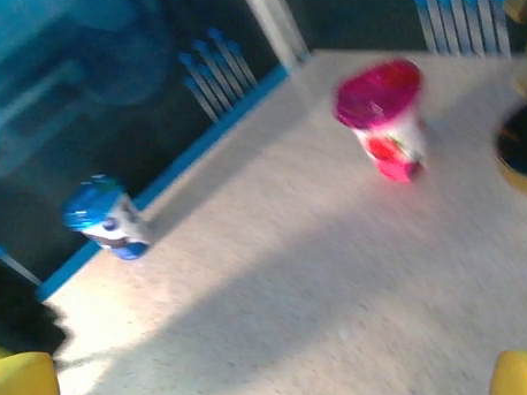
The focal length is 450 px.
Guess how far the pink-lidded strawberry cup is from the lens. (in cm) Roughly is fine.
Answer:
Roughly 44 cm
Quick check: width of the pink-lidded strawberry cup, in cm? Roughly is fine.
Answer:
Roughly 8 cm
What size is the pink-lidded strawberry cup along its longest edge, in cm? Roughly is fine.
Answer:
Roughly 12 cm
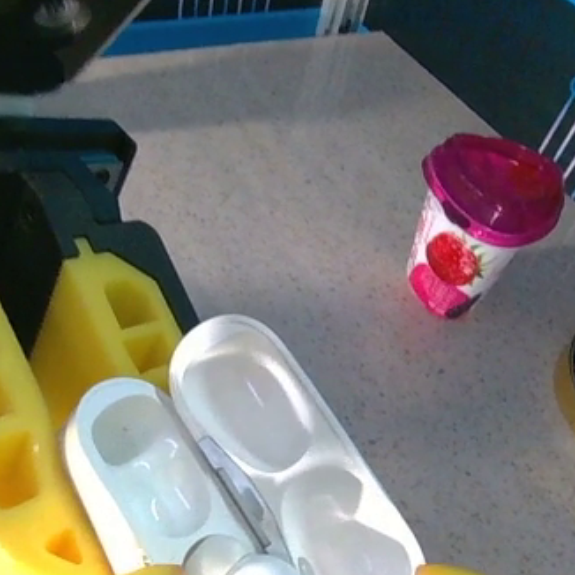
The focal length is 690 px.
Guess how far the pink-lidded strawberry cup is from the lens. (in cm) Roughly is fine.
Answer:
Roughly 43 cm
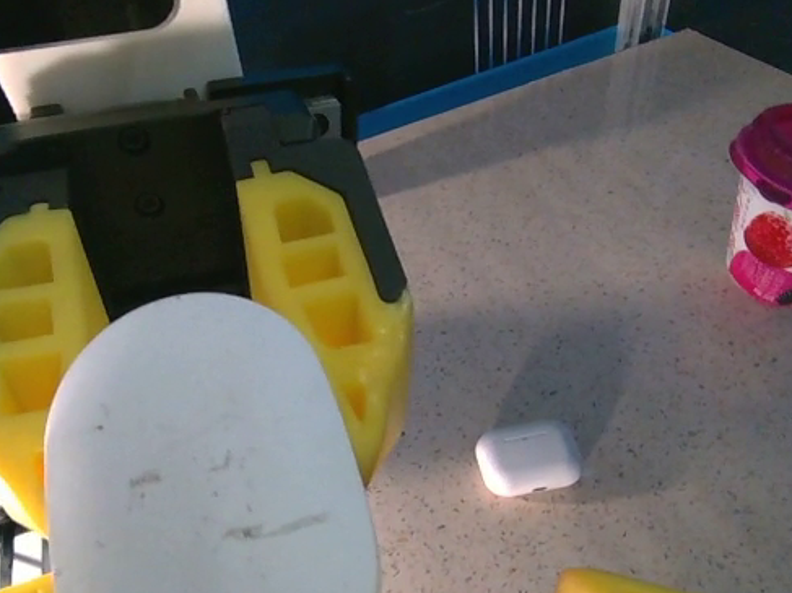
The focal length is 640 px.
Guess how far the pink yogurt cup is from the lens. (in cm) Roughly is fine.
Answer:
Roughly 38 cm
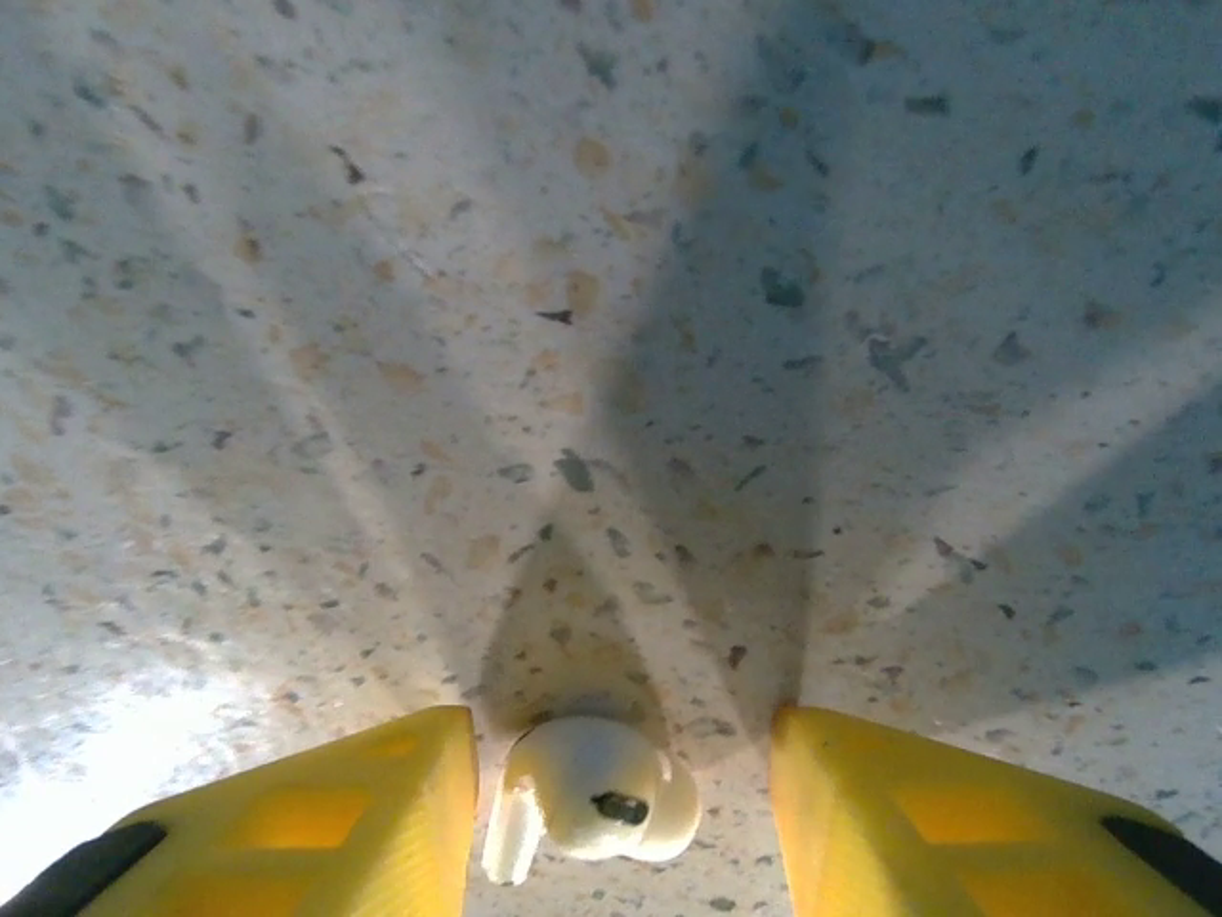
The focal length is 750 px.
Guess how far the white earbud is from the lens. (in cm) Roughly is fine.
Answer:
Roughly 9 cm
